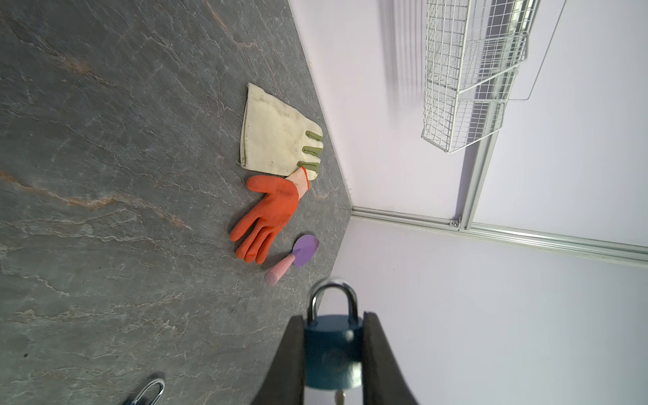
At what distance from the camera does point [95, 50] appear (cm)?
Depth: 21 centimetres.

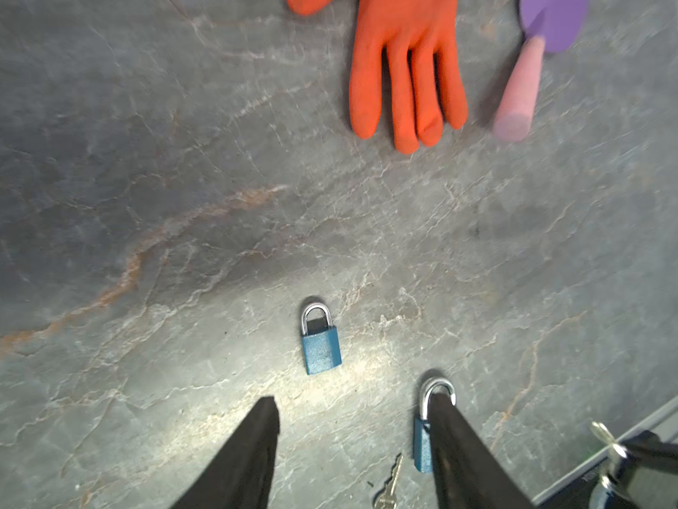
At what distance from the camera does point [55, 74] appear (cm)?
Depth: 15 centimetres.

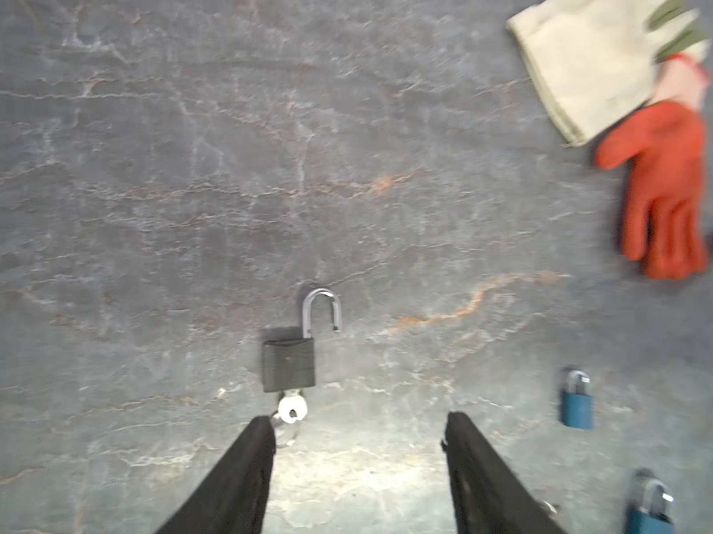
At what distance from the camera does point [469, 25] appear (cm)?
Depth: 27 centimetres.

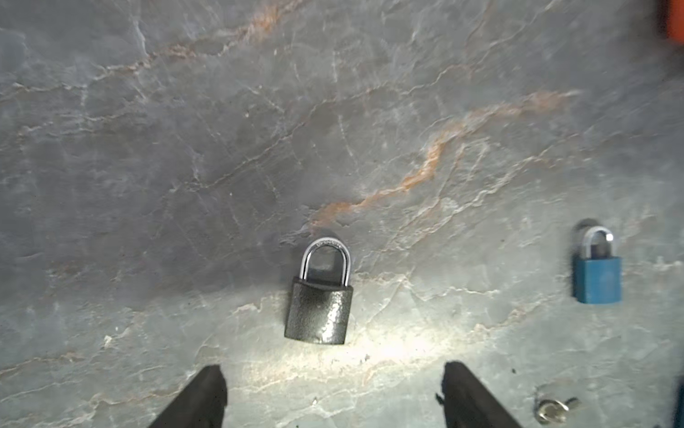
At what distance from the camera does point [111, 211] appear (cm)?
Depth: 15 centimetres.

